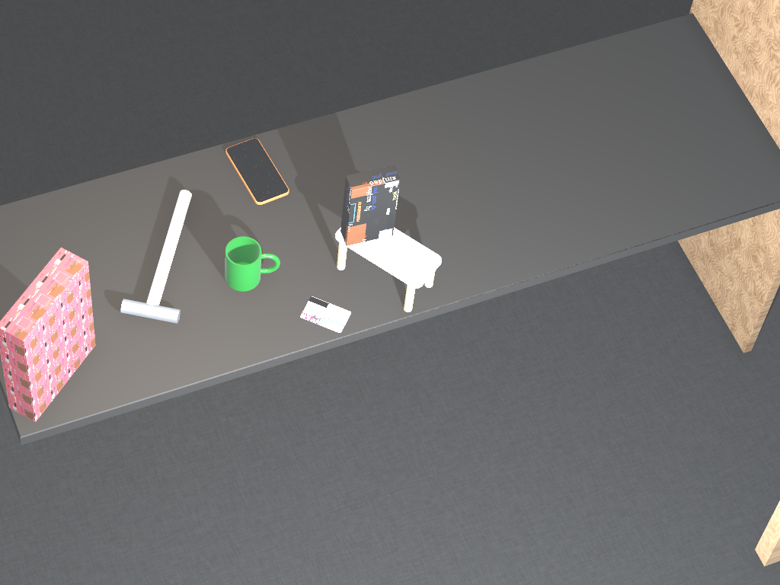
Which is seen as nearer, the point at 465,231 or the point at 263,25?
the point at 465,231

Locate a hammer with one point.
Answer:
(162, 270)

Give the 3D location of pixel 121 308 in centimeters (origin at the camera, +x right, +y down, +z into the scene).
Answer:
(-51.2, 3.0, 380.8)

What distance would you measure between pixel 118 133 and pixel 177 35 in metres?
0.343

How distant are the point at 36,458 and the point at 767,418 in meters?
1.633

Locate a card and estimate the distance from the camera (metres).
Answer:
[325,314], 3.859 metres

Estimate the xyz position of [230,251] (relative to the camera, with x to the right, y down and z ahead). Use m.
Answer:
(-0.308, -0.079, 3.856)

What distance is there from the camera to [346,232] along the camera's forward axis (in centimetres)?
380.0

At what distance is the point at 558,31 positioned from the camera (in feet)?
16.799

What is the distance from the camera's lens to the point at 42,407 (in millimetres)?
3676

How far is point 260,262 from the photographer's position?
150.91 inches

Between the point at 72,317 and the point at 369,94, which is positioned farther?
the point at 369,94

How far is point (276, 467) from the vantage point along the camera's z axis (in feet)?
14.308

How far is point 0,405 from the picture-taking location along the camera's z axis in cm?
439.4

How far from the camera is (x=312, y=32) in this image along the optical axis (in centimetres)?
505.6

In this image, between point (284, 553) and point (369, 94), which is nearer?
point (284, 553)

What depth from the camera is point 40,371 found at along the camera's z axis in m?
3.586

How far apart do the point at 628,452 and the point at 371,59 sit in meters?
1.245

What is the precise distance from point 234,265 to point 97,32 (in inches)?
55.37
